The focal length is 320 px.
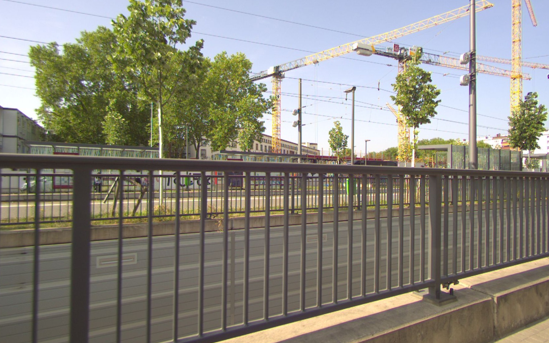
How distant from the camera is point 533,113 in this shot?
17.9m

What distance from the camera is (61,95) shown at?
41781 mm

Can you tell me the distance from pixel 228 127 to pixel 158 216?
33.2 m

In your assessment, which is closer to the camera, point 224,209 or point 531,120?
point 224,209

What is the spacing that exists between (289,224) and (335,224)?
153 centimetres

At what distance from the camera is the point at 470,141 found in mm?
16115

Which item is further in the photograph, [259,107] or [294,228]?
[259,107]

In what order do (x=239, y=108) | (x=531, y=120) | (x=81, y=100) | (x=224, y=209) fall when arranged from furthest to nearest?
1. (x=81, y=100)
2. (x=239, y=108)
3. (x=531, y=120)
4. (x=224, y=209)

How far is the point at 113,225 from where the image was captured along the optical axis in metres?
6.50

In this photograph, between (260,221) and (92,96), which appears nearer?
(260,221)

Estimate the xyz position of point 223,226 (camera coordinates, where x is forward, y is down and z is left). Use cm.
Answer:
(756, 124, 119)

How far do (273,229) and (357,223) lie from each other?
2.97 m

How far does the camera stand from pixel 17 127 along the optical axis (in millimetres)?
35709

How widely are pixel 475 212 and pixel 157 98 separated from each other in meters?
7.47

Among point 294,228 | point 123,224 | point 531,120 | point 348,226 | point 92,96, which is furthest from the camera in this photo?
point 92,96

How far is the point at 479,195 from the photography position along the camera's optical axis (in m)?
2.95

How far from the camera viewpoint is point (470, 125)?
16.1m

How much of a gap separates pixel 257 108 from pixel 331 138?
44.7 ft

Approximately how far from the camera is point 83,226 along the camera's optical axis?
620cm

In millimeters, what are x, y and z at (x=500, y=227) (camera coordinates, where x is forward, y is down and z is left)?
(3148, 517, -2178)

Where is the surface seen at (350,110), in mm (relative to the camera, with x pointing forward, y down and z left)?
(13456, -2404, -3140)

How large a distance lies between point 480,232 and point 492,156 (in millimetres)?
19559

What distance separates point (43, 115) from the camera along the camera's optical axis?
151 ft
